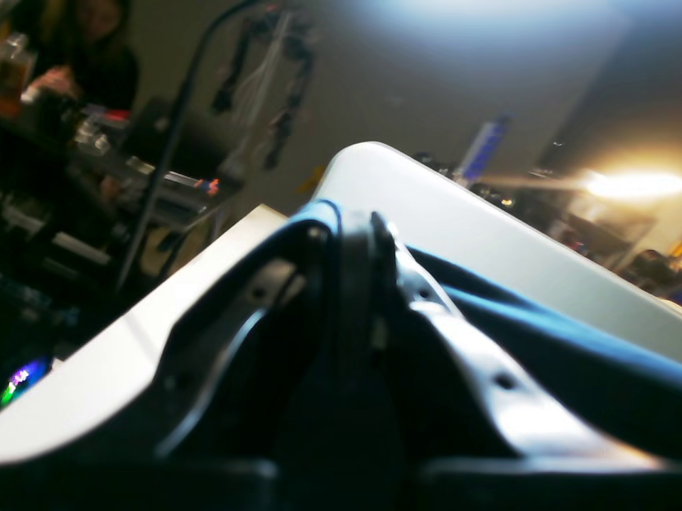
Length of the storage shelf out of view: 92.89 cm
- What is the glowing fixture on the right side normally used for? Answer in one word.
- Lighting
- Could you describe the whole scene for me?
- A dark gripper reaches over a white tabletop, with blue fabric at its jaws. Behind it is a dim, cluttered room with a bright light on the right and a person in dark clothing at the upper left. Much of the picture is blurry and tilted.
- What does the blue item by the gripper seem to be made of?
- It seems to be made of soft fabric.
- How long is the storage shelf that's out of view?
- The storage shelf is 92.89 cm long.
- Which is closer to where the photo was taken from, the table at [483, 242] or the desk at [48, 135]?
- the table
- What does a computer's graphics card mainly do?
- It mainly processes and produces the images shown on the screen.
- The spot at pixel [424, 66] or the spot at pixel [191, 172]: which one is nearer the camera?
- the spot at pixel [191, 172]
